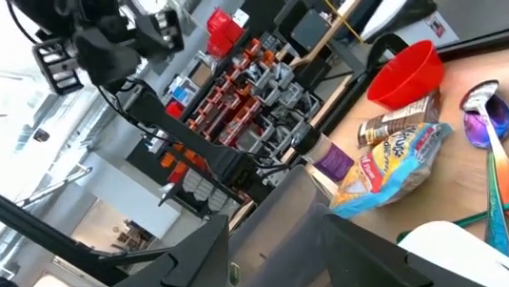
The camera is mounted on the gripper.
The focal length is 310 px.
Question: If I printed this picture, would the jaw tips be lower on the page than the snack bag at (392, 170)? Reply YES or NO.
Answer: YES.

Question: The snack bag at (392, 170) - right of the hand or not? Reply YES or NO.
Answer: YES.

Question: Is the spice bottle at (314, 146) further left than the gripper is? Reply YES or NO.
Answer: NO.

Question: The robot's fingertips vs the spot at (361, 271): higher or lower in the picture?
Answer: Higher.

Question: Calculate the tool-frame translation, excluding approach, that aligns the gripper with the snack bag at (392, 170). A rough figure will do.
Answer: Right 5 inches / down 2 inches.

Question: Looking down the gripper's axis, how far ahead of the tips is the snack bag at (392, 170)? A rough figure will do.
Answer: 8 inches.

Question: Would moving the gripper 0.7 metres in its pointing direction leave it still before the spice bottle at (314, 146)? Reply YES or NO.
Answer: NO.

